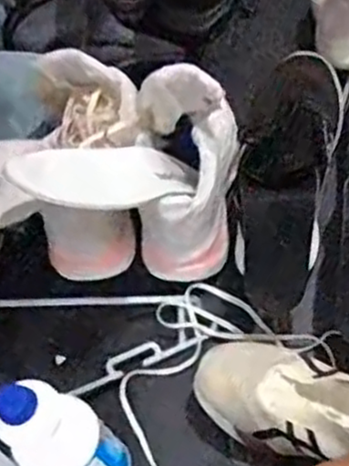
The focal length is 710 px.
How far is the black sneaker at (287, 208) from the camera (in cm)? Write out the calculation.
Opposite edges: (309, 52), (261, 317)
True size across the line of sight ≈ 28.6 cm
Size in the image = √((309 − 261)² + (317 − 52)²) = 269 px
Distance = focal length × true size / size in the image = 710 × 28.6 / 269 = 75.5 cm
